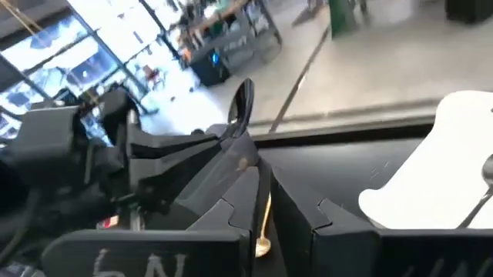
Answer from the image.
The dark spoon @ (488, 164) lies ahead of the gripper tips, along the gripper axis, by 162 mm.
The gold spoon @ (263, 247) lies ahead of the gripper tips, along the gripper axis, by 189 mm.
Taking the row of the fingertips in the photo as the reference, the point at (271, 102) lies above it.
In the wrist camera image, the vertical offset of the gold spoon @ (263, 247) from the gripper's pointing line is 225 mm down.
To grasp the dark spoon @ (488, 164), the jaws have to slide right.
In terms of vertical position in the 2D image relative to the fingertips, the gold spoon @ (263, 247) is further down.
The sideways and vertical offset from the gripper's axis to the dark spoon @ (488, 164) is 271 mm right and 75 mm down.
